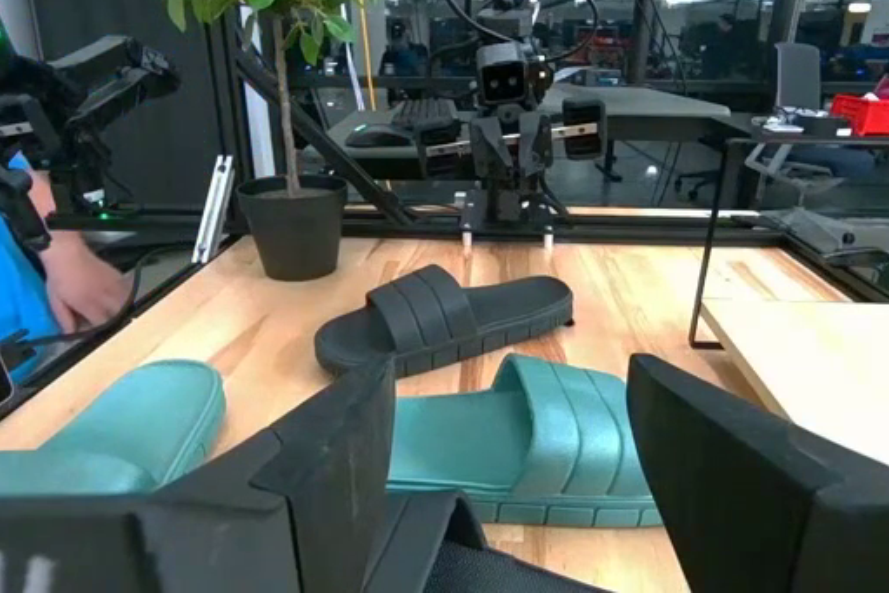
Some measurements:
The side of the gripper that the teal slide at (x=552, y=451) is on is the right.
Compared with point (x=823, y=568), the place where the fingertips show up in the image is higher.
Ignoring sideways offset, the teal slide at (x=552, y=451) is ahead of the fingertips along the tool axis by 0.14 meters.
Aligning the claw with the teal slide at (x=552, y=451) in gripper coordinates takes 0.03 meters to the right and 0.13 meters down.
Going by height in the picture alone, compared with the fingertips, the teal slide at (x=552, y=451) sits lower.
